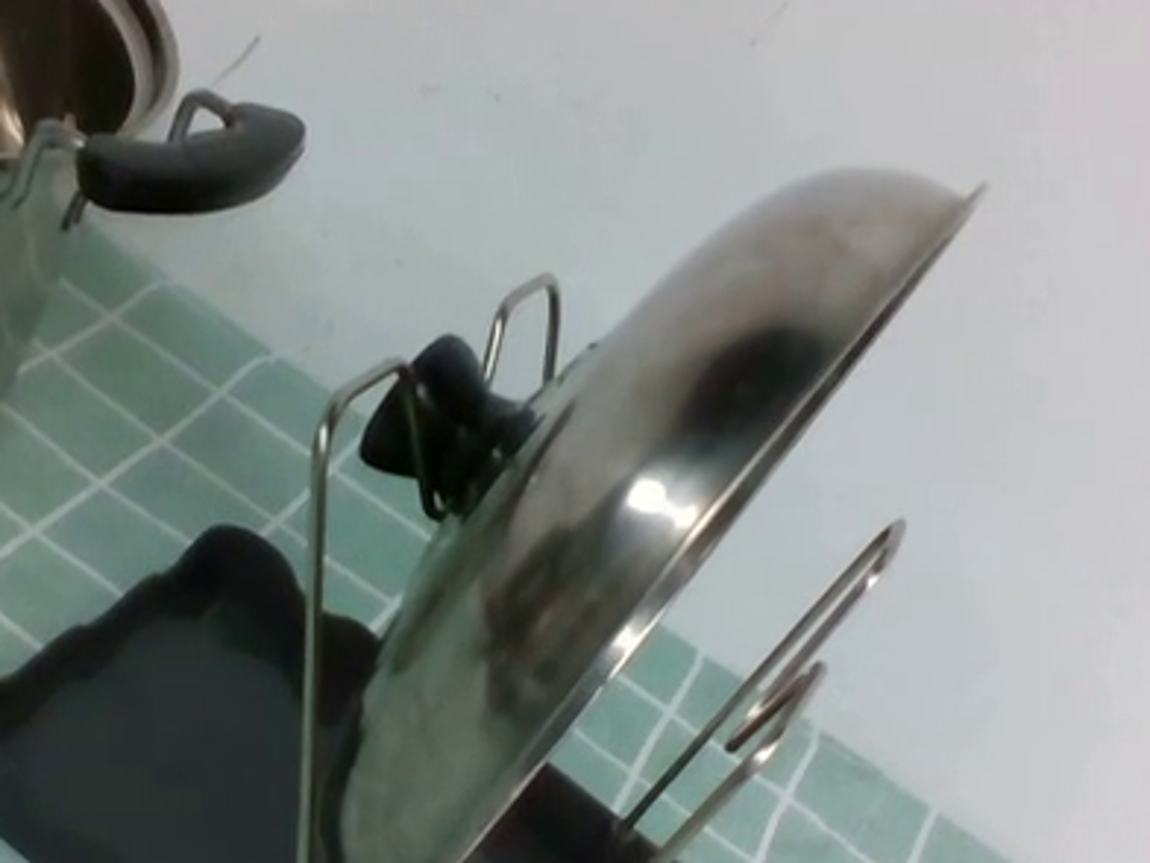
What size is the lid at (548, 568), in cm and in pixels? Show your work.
True span ≈ 17.2 cm
Edge pixels: (340, 838), (858, 170)
Span in the image = √((858 - 340)² + (838 - 170)²) = 845 px
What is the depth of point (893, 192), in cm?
35.3
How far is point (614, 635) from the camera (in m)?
0.311
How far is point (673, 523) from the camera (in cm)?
30.9
